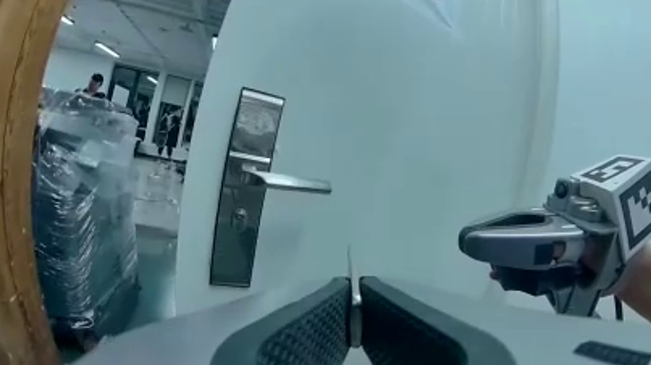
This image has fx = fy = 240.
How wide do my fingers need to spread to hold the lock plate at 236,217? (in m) 0.073 m
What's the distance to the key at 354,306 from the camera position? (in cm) 9.6 cm
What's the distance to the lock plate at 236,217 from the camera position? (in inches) 14.7 in
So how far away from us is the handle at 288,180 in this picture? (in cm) 34.4 cm
